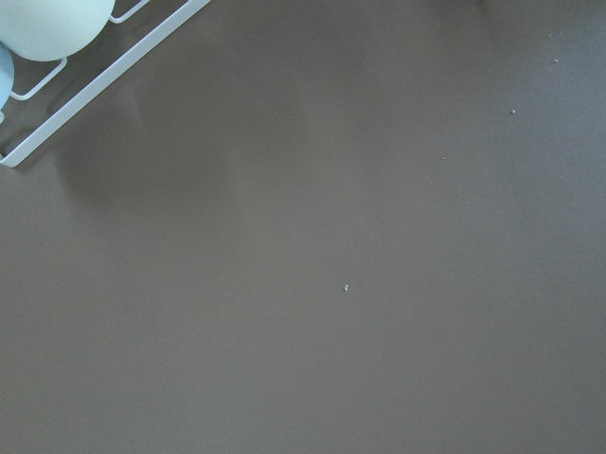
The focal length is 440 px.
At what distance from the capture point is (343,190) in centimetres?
31.2

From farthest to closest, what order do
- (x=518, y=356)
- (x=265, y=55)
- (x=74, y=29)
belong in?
(x=265, y=55)
(x=518, y=356)
(x=74, y=29)

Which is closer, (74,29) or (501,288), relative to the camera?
(74,29)

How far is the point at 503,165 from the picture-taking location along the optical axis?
0.310 meters

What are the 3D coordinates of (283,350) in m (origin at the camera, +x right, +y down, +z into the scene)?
(-0.014, 0.084, 0.306)

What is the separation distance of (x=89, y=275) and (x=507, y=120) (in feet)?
1.039

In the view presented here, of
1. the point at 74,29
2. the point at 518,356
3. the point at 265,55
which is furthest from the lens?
the point at 265,55

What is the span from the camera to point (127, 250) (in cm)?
31.4

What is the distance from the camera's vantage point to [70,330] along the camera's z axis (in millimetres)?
311

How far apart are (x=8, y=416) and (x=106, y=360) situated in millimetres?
80

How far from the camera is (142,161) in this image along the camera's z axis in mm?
318

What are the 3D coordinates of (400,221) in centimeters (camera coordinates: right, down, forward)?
(6.8, -0.5, 30.9)

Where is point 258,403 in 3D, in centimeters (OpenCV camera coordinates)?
(-3.1, 12.0, 30.3)

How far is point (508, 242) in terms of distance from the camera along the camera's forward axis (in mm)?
306

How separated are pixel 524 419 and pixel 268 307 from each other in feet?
0.621

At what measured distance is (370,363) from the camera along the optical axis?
0.994 feet

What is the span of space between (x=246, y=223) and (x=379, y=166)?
0.336ft

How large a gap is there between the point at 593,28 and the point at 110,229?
37.6 centimetres

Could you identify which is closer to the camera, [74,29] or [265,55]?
[74,29]

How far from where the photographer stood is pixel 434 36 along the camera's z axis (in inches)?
12.53

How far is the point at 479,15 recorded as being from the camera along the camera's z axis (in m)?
0.318

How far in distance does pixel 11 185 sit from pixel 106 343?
13.5cm
